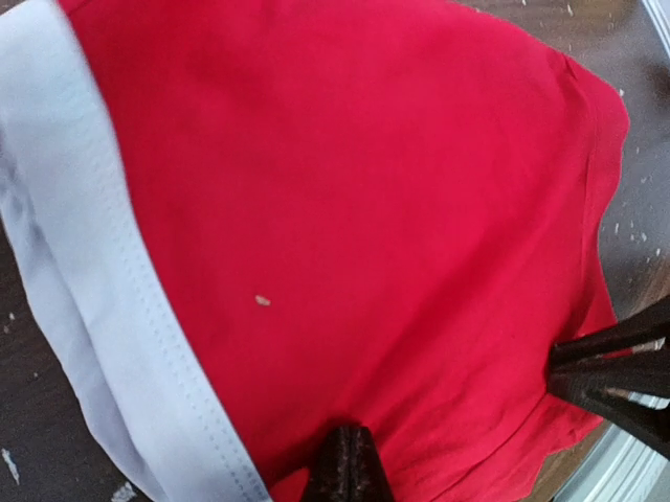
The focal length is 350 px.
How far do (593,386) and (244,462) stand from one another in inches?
4.67

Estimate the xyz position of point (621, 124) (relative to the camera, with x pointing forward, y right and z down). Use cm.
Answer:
(13.4, 14.4, -7.1)

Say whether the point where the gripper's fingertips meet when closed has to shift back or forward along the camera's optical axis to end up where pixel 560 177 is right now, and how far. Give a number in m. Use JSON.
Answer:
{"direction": "forward", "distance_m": 0.025}

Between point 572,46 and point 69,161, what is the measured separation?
244 millimetres

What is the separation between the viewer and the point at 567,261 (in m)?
0.123

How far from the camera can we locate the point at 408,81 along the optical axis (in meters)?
0.097

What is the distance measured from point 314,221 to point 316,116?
0.028 metres

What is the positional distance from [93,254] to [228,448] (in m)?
0.052

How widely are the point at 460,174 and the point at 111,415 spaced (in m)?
0.119

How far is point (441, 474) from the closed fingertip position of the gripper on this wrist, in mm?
35

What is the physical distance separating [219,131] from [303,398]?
6.9cm

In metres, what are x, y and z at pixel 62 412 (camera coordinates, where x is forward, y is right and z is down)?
(0.068, -0.076, 0.041)

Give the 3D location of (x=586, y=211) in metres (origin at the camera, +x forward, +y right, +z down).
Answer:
(0.127, 0.105, -0.021)

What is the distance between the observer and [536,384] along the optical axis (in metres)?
0.117

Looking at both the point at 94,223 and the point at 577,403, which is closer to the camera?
the point at 94,223

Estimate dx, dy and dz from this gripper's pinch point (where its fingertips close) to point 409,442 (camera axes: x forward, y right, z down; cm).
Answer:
(0.2, 1.9, 0.2)

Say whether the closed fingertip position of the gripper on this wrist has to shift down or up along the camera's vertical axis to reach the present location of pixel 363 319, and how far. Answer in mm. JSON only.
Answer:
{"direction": "up", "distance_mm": 37}

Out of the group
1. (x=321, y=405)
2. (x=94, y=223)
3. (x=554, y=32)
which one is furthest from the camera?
(x=554, y=32)

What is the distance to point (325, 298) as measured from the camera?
0.086 meters

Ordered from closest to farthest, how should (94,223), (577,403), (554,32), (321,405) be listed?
(94,223) < (321,405) < (577,403) < (554,32)

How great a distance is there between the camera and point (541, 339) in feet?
0.387

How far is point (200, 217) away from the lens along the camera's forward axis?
0.248 feet

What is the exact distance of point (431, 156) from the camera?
0.330 ft

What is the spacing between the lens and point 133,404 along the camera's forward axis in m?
0.062

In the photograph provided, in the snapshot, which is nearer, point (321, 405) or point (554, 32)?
point (321, 405)

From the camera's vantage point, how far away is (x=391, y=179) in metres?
0.095
